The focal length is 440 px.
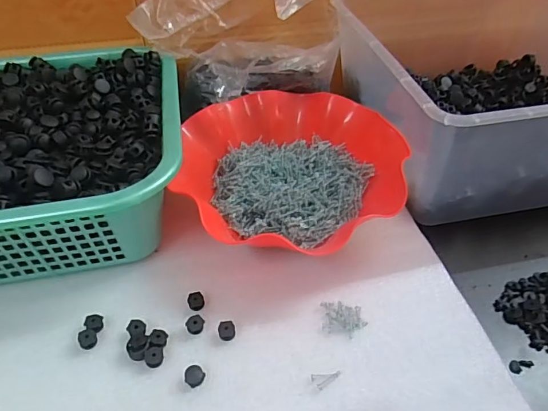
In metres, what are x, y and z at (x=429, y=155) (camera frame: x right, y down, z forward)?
(0.135, -0.043, 0.382)

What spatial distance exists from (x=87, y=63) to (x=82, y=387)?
36.5 cm

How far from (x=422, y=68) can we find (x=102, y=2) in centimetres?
42.8

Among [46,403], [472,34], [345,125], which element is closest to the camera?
[46,403]

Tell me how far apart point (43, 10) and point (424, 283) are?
490 millimetres

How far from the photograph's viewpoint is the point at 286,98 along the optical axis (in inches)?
19.54

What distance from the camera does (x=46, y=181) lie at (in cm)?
34.9

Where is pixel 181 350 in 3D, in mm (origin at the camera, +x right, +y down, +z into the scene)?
(-70, 111, 337)

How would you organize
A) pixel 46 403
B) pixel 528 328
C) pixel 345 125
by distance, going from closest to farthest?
pixel 46 403 → pixel 528 328 → pixel 345 125

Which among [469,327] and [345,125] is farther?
[345,125]

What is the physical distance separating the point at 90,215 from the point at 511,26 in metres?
0.581

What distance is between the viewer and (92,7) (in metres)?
0.500

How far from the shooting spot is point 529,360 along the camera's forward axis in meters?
0.334

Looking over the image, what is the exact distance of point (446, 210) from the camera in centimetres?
43.0

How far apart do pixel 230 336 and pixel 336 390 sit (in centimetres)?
8.9

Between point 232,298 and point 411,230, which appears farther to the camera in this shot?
point 411,230

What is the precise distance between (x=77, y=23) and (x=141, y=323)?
362mm

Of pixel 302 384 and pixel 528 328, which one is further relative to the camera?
pixel 528 328

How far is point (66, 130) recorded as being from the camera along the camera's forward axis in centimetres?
42.7

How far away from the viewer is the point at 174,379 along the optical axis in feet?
1.055

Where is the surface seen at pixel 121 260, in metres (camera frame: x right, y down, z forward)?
(-0.134, 0.049, 0.387)

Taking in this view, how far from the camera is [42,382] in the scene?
1.059 ft

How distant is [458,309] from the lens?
0.353m
